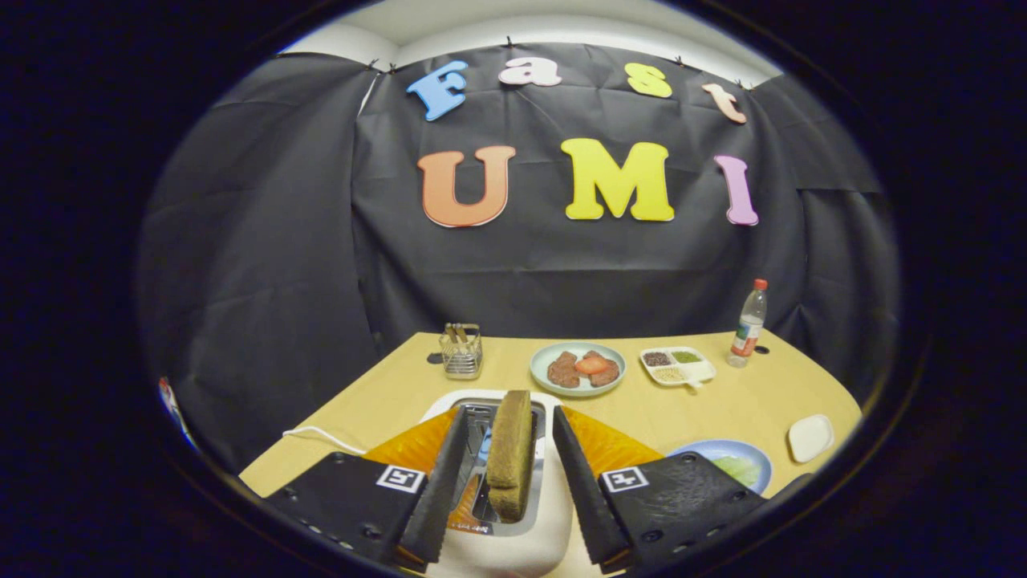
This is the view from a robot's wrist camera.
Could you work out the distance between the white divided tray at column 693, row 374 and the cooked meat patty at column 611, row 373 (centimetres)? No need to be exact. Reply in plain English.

The 3D distance between the white divided tray at column 693, row 374 and the cooked meat patty at column 611, row 373 comes to 18 cm.

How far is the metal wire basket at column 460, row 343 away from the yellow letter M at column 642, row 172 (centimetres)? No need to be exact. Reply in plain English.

The vector from the metal wire basket at column 460, row 343 to the yellow letter M at column 642, row 172 has a length of 76 cm.

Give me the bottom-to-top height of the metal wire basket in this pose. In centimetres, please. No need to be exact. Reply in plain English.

As it sits, the metal wire basket is 14 cm tall.

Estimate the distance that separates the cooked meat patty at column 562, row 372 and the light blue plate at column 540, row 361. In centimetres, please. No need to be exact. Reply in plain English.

The actual distance between the cooked meat patty at column 562, row 372 and the light blue plate at column 540, row 361 is close to 7 cm.

